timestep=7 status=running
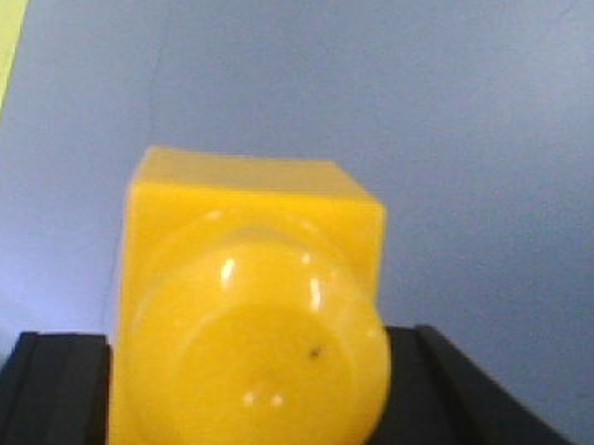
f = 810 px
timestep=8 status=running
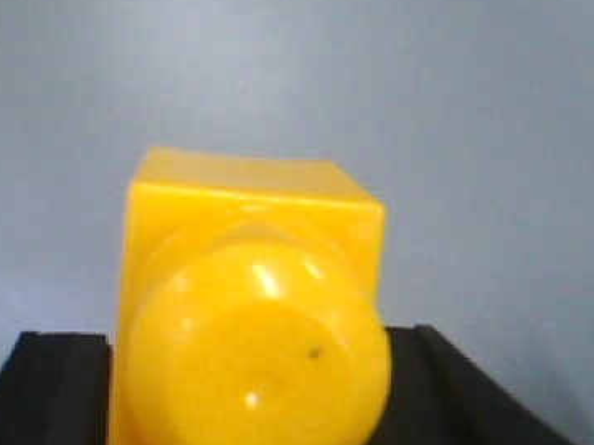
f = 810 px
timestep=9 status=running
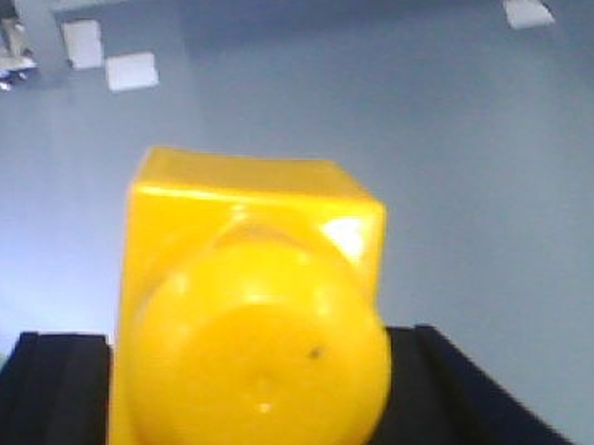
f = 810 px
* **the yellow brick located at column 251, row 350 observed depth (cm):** 9.2
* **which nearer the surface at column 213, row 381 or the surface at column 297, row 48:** surface at column 213, row 381
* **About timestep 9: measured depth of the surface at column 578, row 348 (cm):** 120.4
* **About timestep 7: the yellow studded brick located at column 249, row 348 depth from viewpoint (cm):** 9.1
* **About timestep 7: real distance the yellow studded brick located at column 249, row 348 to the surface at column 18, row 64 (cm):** 108.7
